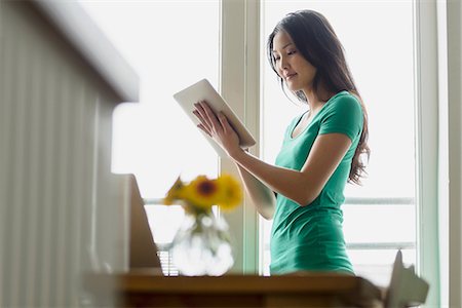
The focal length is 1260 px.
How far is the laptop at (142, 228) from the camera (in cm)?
305.3
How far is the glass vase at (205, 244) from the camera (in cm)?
249.4
